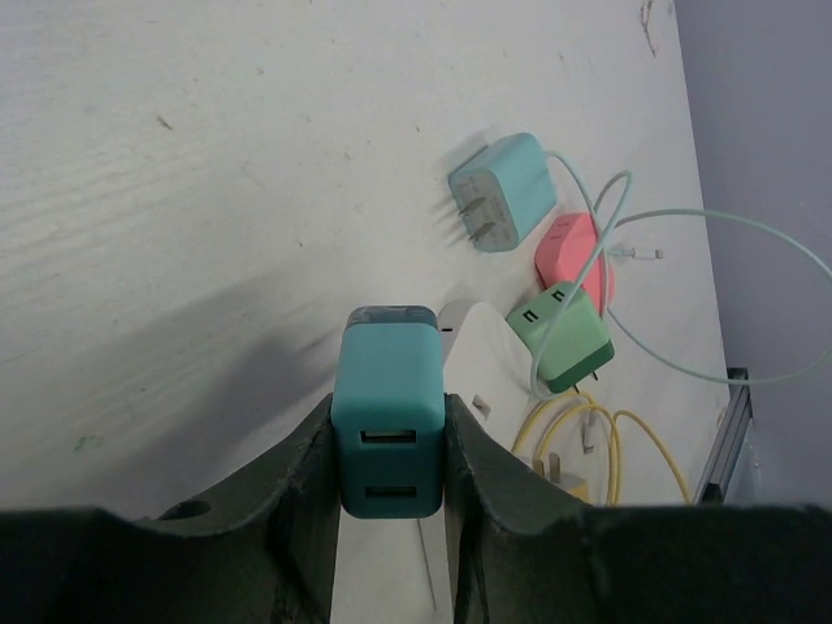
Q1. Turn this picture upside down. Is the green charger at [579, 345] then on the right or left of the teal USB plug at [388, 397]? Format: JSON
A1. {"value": "left"}

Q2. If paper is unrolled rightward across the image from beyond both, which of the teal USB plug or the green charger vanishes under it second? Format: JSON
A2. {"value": "the green charger"}

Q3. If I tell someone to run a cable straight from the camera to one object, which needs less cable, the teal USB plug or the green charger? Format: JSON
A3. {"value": "the teal USB plug"}

